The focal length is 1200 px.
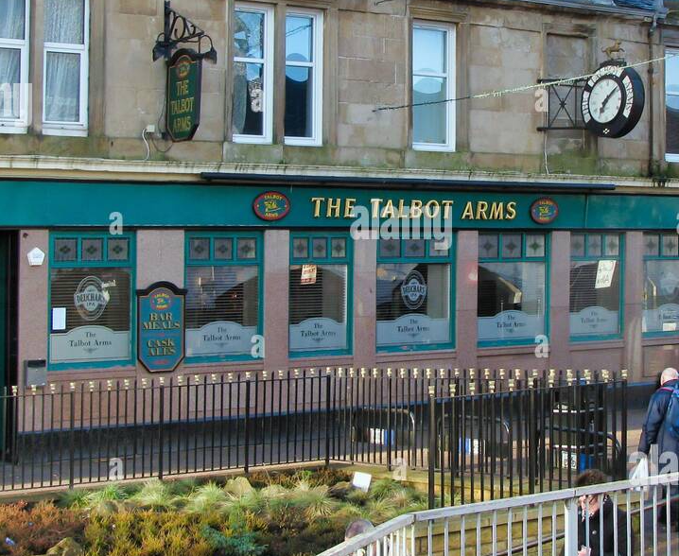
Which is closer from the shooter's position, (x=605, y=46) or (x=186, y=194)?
(x=186, y=194)

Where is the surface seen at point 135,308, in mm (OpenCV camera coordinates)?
(-2881, 435, 17174)

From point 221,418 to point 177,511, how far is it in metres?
2.10

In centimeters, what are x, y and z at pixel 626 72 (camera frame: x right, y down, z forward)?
(479, -343, 1979)

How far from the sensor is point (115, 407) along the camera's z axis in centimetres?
1608

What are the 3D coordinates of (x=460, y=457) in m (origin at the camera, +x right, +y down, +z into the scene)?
(1.25, 1.85, 12.37)

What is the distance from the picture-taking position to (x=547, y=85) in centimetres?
2063

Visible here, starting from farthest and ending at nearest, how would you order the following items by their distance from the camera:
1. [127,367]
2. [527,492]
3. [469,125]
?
[469,125] → [127,367] → [527,492]

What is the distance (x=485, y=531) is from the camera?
836cm

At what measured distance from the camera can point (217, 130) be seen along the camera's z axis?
58.9 feet

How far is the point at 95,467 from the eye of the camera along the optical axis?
1494 cm

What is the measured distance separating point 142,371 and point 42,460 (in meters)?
4.00

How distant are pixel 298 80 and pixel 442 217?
3.32 meters

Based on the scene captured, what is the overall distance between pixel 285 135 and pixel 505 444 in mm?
7939

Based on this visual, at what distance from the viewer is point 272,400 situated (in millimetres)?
16268

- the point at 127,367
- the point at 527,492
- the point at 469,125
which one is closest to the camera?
the point at 527,492

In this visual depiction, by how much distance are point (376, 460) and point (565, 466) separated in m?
2.49

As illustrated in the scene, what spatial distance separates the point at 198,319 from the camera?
58.4ft

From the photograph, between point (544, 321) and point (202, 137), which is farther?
point (544, 321)

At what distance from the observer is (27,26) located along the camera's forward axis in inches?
658

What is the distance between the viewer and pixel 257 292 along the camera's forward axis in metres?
18.2

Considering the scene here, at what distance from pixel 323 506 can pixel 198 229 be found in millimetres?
6640

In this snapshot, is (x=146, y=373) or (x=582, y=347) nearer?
(x=146, y=373)
